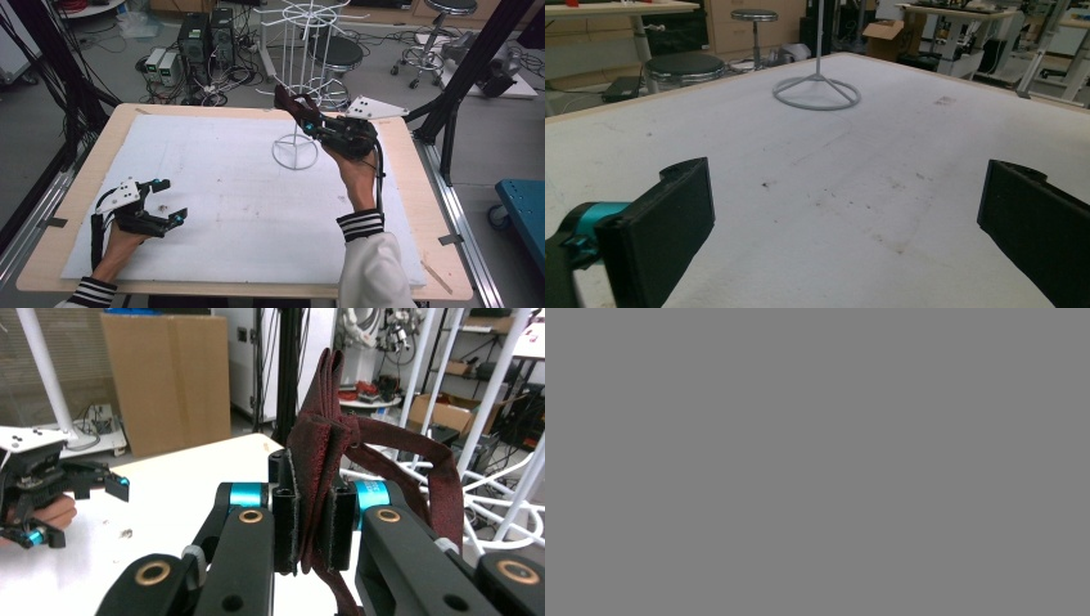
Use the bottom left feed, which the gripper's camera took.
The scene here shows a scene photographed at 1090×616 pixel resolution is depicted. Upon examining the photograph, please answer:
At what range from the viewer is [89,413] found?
220.3 centimetres

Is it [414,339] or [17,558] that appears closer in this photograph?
[17,558]

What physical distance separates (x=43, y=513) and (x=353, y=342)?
9.822 ft

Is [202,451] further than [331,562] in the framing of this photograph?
Yes

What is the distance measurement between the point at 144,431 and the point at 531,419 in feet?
9.831

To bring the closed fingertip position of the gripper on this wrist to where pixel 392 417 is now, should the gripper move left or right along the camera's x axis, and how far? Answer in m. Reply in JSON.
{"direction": "right", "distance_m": 1.220}

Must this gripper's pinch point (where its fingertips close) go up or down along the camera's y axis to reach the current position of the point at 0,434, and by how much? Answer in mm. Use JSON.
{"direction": "up", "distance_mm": 36}

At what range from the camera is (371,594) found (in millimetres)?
73

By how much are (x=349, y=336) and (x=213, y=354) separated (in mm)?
1492

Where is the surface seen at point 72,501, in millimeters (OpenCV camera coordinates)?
(-274, 55, 380)

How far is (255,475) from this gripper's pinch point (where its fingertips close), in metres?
0.488

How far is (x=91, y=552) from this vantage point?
401 mm

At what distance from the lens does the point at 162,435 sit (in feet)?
6.552

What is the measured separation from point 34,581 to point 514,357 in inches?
71.03

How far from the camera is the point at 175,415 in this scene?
1.976 metres

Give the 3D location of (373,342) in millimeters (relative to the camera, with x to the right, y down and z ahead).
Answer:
(986, -1171, 2721)

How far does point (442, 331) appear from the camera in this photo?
2.762 m

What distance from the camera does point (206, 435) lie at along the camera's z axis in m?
2.159

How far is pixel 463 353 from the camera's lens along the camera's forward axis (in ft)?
9.308

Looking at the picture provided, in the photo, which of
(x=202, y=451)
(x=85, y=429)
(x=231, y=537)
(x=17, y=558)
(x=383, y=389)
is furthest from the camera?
(x=383, y=389)

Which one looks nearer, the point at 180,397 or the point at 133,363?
the point at 133,363

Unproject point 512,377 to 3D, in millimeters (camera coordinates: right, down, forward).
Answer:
(2010, -702, 2326)

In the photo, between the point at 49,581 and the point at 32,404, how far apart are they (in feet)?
8.879

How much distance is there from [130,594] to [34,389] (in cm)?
305.6

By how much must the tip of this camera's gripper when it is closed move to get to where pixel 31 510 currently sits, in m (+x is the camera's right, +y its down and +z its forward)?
(-0.282, 0.049, 0.202)

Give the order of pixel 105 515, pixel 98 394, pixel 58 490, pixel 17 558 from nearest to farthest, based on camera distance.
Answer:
1. pixel 58 490
2. pixel 17 558
3. pixel 105 515
4. pixel 98 394

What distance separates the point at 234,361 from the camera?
2.451 meters
